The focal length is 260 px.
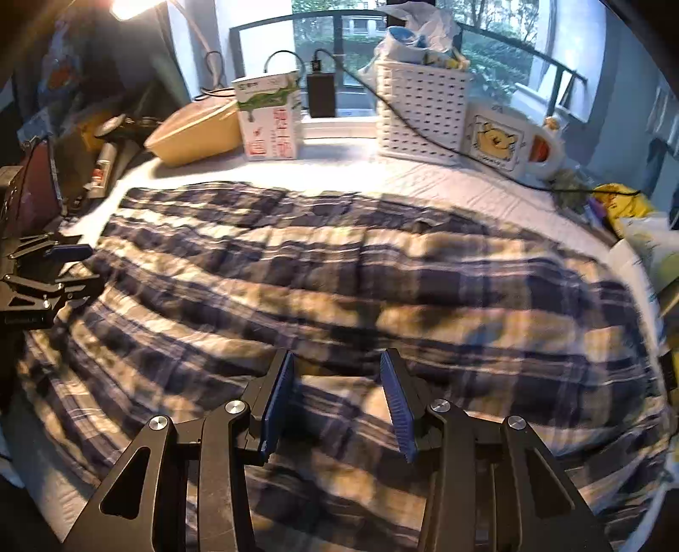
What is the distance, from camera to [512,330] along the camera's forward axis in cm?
7.8

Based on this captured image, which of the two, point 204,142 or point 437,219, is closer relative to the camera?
point 437,219

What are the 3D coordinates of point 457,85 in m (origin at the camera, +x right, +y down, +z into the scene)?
(0.118, -0.202, 0.177)

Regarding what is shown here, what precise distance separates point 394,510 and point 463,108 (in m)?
0.319

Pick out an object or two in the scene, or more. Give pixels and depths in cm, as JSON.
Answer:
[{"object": "pants", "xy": [361, 272], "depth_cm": 12.9}, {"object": "Winnie-the-Pooh mug", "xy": [505, 140], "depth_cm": 20.5}]

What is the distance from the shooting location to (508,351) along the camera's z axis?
0.251ft

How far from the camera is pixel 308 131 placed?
0.983 feet

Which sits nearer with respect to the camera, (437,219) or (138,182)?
(437,219)

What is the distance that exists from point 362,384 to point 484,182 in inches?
9.94

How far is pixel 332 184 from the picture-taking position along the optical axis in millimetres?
231

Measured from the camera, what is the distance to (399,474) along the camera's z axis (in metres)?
0.085

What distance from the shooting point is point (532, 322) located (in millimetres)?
75

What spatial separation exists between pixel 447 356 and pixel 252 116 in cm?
29.3

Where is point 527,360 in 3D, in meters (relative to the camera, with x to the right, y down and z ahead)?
(0.066, 0.024, 0.071)

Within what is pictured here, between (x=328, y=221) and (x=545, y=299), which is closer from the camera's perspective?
(x=545, y=299)

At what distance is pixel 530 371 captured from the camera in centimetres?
7.0

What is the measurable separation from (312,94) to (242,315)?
0.992 feet

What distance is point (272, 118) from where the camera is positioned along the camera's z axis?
0.233 meters
